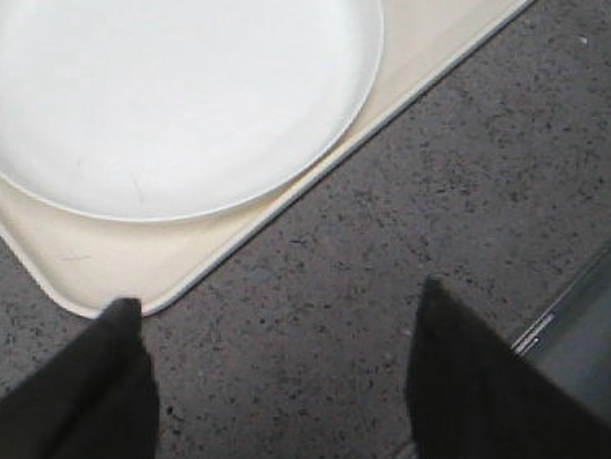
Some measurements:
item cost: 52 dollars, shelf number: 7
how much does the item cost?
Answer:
the item costs 52 dollars.
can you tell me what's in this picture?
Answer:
a round white plate sits on a cream-colored tray on a dark speckled surface, with blurry dark gripper fingers at the bottom and a smooth gray edge at the lower right.
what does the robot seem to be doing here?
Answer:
it's hard to say for sure, but it may be about to handle the dish or tray, since the gripper is open and holding nothing.
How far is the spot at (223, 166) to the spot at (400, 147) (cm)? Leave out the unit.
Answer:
7.3
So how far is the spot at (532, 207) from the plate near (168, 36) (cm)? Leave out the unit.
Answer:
17.2
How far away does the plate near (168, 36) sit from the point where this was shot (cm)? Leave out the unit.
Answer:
34.8
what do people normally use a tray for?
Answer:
a tray is normally used for carrying or holding things like dishes and food.
